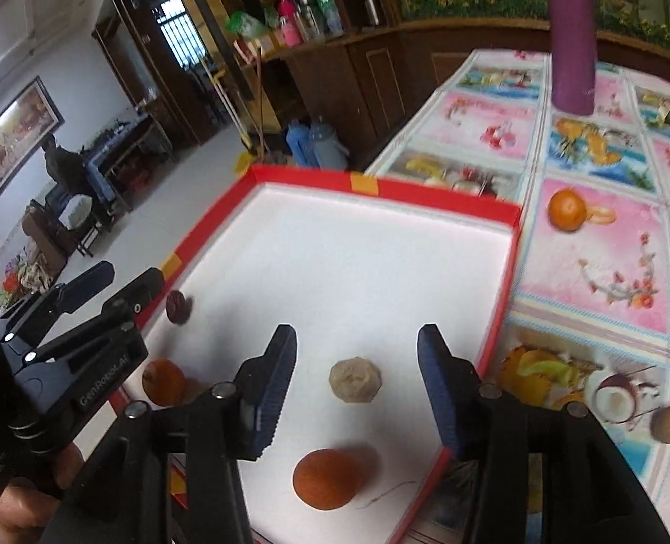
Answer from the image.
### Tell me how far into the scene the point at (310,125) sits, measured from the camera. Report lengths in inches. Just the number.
61

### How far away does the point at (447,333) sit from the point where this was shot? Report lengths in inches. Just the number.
7

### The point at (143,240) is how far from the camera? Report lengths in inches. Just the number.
87

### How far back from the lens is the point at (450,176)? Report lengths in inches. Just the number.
10

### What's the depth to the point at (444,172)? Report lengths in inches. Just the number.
10

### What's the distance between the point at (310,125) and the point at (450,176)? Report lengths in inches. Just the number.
59

